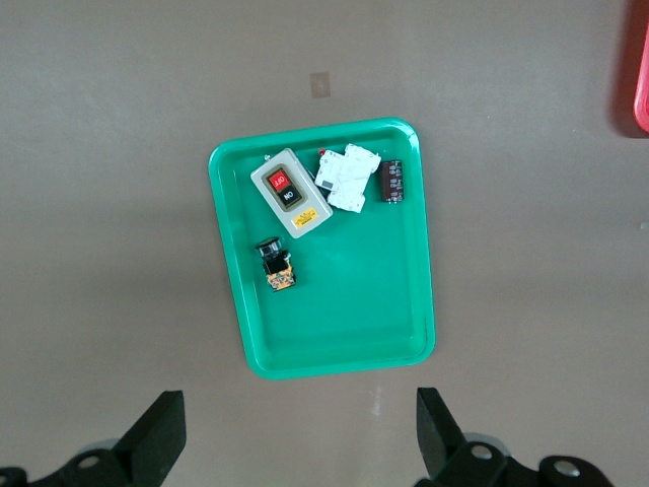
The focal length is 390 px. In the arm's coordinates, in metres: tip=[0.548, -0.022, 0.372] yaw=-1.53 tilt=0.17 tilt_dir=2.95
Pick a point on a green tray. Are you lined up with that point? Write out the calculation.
Green tray: pixel (357, 311)
Going straight down, the gripper lands at: (330, 224)
Error right in the image ≈ 0.036 m
Error up in the image ≈ -0.126 m
Image right, in the arm's axes = (cos(yaw), sin(yaw)) = (cos(-1.53), sin(-1.53)) = (0.041, -0.999)
Image up, in the arm's axes = (-sin(yaw), cos(yaw)) = (0.999, 0.041)
Move = error right × image right + error up × image up = 0.036 × (0.041, -0.999) + (-0.126) × (0.999, 0.041) = (-0.124, -0.041) m
Goal = tip + move = (0.548, -0.022) + (-0.124, -0.041) = (0.424, -0.063) m
Length of the move = √((-0.124)² + (-0.041)²) = 0.131 m
Lined up (within 0.02 m)? 0.131 ≥ 0.02, so no
